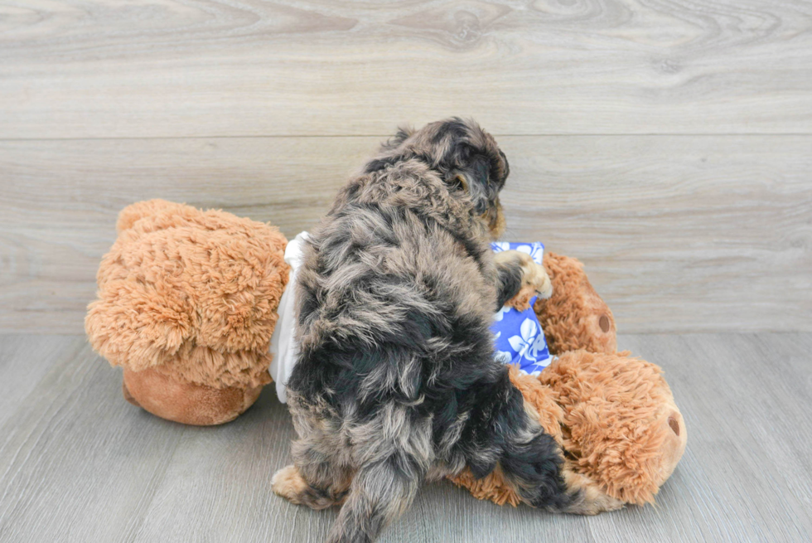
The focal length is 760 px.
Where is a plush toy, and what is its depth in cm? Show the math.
Pixel: (230, 320)
Opposite edges: (102, 287), (682, 419)
Apparent size = √((682 − 102)² + (419 − 287)²) = 595 px
Physical size ≈ 44.0 cm
Distance from the camera = focal length × physical size / apparent size = 760 × 44.0 / 595 = 56.2 cm
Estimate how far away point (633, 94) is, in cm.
65.7
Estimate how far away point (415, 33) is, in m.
0.636
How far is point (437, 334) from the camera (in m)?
0.478
